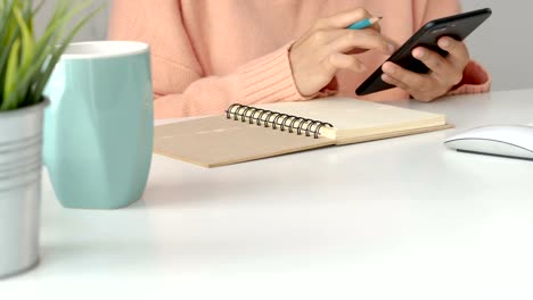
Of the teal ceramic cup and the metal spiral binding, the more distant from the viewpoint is the metal spiral binding.
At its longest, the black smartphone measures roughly 0.15 meters.
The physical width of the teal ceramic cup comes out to 0.08 meters.
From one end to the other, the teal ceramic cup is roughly 0.12 meters.
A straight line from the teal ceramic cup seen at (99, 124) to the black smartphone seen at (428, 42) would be 0.48 meters long.
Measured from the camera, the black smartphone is 1.44 meters away.
